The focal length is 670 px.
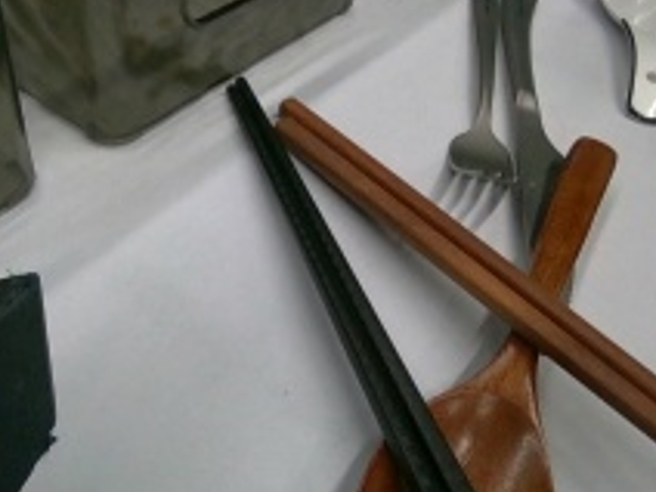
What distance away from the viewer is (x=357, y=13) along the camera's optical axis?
1.027 ft

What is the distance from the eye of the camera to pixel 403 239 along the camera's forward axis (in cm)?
20.4

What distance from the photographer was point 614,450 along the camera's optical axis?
0.178 metres

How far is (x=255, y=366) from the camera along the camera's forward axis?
178 mm

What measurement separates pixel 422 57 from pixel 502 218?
0.101m

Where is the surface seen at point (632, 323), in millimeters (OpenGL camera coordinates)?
(95, -24, -210)

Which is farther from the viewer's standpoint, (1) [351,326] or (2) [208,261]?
(2) [208,261]

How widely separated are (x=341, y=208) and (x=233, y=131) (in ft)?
0.169

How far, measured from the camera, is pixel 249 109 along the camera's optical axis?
0.795 feet

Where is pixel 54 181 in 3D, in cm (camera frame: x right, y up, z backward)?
(-8.7, 2.1, -21.1)

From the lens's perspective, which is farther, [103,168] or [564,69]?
[564,69]

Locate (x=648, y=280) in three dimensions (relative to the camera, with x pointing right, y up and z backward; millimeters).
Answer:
(106, -11, -224)

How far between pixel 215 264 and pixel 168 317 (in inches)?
0.92

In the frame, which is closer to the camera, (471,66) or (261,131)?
(261,131)

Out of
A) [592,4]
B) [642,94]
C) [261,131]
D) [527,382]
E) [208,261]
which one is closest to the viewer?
[527,382]

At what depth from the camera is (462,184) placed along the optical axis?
0.240 m

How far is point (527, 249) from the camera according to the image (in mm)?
216

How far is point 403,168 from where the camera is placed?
0.242 m

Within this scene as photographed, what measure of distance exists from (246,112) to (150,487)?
5.39 inches

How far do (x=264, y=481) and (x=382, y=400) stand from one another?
1.33 inches

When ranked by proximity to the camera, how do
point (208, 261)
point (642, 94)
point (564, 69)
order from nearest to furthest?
point (208, 261) → point (642, 94) → point (564, 69)

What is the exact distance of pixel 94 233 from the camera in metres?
0.200

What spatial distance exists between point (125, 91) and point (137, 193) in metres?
0.033
